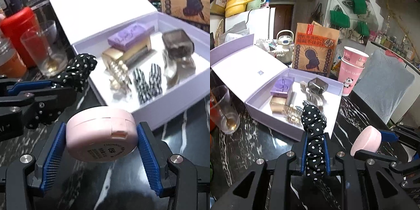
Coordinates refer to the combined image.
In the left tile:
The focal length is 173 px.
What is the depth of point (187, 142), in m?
0.195
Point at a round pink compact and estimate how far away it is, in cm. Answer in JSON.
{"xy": [102, 135], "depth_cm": 9.4}
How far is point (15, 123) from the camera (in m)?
0.096
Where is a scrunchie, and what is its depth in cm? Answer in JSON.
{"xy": [77, 67], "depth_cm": 17.0}
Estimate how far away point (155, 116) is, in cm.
20.9
